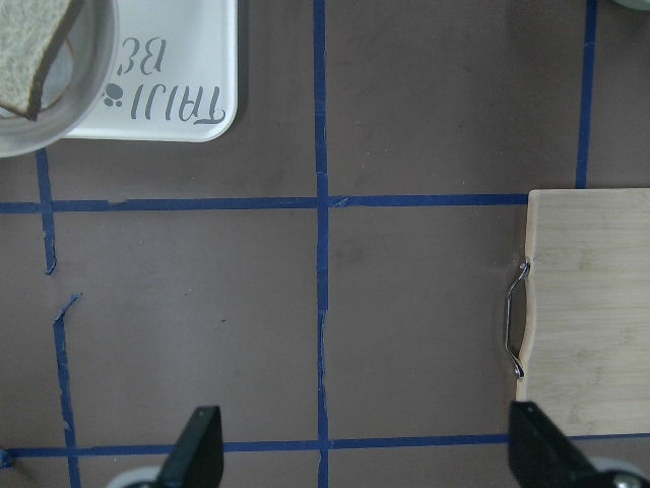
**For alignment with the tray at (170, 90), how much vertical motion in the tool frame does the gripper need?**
16.7 cm up

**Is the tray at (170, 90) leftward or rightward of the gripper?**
left

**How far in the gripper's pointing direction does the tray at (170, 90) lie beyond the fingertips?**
26.0 cm

